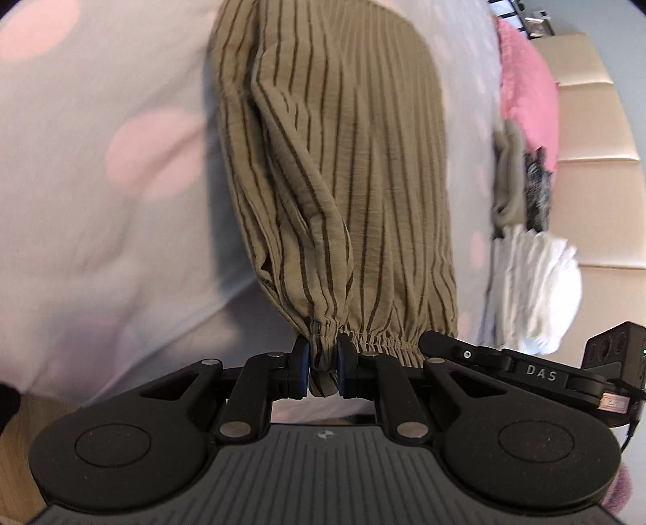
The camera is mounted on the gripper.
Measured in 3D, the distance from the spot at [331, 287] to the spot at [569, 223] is 120 cm.
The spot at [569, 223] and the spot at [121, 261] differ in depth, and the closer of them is the spot at [121, 261].
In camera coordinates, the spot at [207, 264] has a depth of 19 cm.
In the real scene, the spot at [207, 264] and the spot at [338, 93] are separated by 15 cm, point to point.
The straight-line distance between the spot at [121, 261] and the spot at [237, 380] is 13 cm.
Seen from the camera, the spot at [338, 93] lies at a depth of 19 cm.
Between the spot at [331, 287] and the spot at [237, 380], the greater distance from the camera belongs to the spot at [331, 287].
